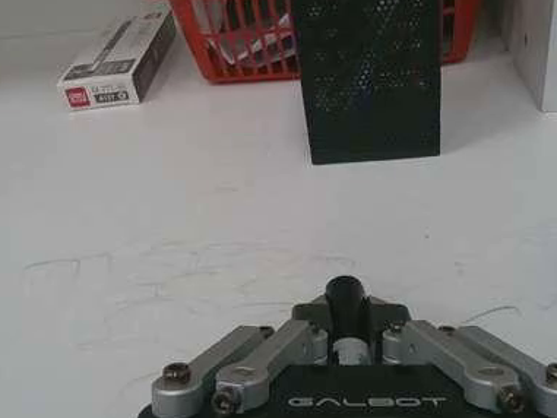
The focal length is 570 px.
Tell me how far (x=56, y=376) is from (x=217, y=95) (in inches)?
9.33

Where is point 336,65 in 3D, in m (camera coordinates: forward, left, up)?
(0.284, -0.030, 0.072)

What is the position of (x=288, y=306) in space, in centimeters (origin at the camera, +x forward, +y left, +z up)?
(24.1, -0.5, -4.0)

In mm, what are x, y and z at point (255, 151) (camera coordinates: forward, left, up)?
(345, 14, 35)

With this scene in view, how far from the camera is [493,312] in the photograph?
22.0cm

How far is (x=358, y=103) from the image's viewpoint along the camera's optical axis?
0.296m

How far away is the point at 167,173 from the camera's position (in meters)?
0.340

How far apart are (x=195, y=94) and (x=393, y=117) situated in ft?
0.579

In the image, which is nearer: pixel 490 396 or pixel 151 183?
pixel 490 396

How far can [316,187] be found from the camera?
0.304 metres

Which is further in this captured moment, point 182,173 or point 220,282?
point 182,173

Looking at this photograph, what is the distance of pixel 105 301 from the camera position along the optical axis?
26.2cm

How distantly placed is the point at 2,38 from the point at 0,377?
46.7cm

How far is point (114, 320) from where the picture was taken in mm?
252

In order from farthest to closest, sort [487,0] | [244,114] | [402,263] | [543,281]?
1. [487,0]
2. [244,114]
3. [402,263]
4. [543,281]

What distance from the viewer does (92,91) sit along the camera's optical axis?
420 millimetres

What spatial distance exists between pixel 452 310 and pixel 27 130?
327mm

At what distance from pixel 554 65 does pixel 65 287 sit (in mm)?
283

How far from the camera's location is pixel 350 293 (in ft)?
0.677

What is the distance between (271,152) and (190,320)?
12.9 cm

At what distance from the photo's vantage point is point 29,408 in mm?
223

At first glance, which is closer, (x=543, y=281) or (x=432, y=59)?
(x=543, y=281)

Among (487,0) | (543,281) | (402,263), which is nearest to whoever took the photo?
(543,281)
